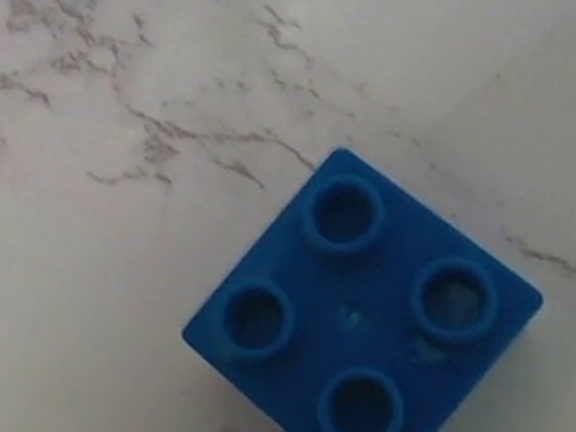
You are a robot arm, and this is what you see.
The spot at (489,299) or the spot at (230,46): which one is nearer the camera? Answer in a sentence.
Weighing the spot at (489,299) against the spot at (230,46) for camera distance, the nearer is the spot at (489,299).
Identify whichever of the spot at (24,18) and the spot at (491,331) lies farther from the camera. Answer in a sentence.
Seen from the camera, of the spot at (24,18) and the spot at (491,331) the further one is the spot at (24,18).
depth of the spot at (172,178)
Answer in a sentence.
From the lens, the spot at (172,178) is about 0.124 m away.
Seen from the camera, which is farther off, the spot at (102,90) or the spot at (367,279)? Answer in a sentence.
Given the spot at (102,90) and the spot at (367,279), the farther one from the lens is the spot at (102,90).
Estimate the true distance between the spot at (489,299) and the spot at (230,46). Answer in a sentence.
As the crow flies, the spot at (489,299) to the spot at (230,46) is 0.064 m.
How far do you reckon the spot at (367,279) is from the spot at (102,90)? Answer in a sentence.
The spot at (367,279) and the spot at (102,90) sit about 0.062 m from each other.
